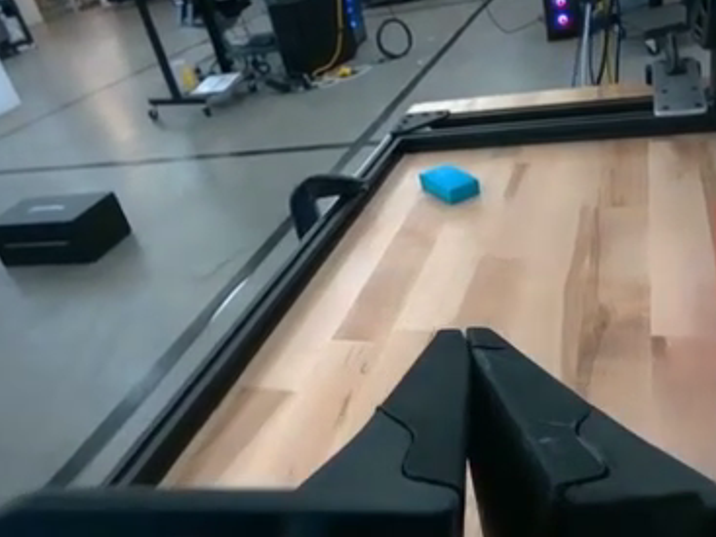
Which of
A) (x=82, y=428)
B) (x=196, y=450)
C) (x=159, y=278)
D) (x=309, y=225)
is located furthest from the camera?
(x=159, y=278)

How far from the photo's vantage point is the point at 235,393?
0.44 metres

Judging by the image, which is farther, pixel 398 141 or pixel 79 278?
pixel 79 278

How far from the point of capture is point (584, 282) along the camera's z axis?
449mm

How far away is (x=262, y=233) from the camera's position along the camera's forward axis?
2.52 meters

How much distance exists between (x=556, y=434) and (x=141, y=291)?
2.43m

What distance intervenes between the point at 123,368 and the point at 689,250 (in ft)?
6.03

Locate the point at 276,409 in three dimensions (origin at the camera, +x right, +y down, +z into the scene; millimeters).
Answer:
(-52, 91, 419)

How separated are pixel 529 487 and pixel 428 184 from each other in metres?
0.57

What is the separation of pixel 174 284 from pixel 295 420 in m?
2.05

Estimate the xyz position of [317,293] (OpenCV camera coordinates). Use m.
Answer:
(-0.032, 0.020, 0.525)

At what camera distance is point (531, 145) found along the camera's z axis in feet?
2.20

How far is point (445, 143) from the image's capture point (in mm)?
715

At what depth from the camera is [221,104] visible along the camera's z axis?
167.93 inches

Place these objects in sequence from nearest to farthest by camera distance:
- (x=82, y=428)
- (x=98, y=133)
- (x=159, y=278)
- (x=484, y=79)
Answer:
(x=82, y=428)
(x=159, y=278)
(x=484, y=79)
(x=98, y=133)

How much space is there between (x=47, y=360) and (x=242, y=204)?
102.6cm

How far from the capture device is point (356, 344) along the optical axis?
0.45 metres

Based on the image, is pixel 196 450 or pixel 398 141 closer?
pixel 196 450

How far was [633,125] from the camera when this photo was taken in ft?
2.06

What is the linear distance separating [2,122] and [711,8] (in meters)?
5.74

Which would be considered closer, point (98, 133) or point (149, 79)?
point (98, 133)

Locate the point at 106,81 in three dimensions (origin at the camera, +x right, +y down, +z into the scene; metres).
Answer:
(-2.083, -1.563, 5.355)

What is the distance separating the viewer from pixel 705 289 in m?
0.41
